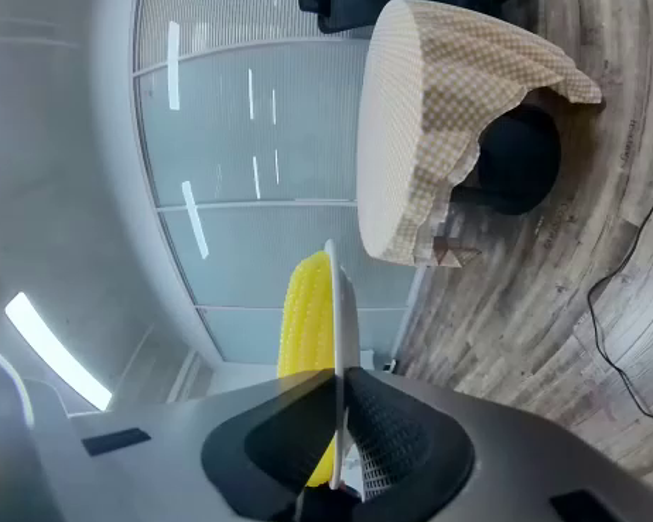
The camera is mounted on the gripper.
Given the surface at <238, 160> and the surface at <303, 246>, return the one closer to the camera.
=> The surface at <238, 160>
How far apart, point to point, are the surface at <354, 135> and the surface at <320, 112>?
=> 0.26 m
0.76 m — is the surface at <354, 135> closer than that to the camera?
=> No
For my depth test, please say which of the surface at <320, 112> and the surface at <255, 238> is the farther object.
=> The surface at <255, 238>
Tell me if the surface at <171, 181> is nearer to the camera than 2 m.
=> Yes
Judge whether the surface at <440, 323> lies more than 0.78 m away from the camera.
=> Yes
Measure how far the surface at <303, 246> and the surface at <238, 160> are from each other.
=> 0.81 m
